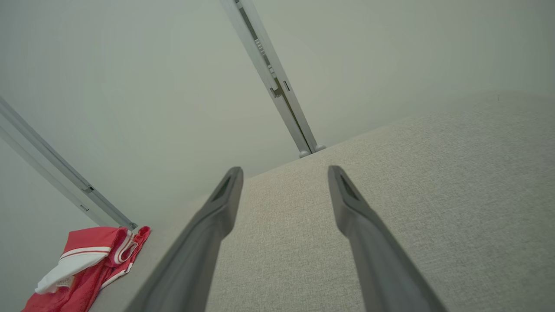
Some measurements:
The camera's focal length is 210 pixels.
[request] Report the depth value at point column 98, row 71. Use meters.
[reply] 0.738 m.
[request] So how far away from us is point column 118, row 137 in this picture in meters?
[reply] 0.862 m.
[request] Tell me whether point column 414, row 222 is closer to the camera than point column 423, row 54. Reply YES or NO.
[reply] YES.
[request] Which lies at a shorter distance from the camera: point column 438, row 130 or point column 183, row 134?
[reply] Point column 438, row 130.
[request] What's the z-distance of point column 82, row 57 from the camera in meters?
[reply] 0.718 m.
[request] Between point column 438, row 130 and point column 98, row 71, what's the distance in meters?
[reply] 1.020 m.
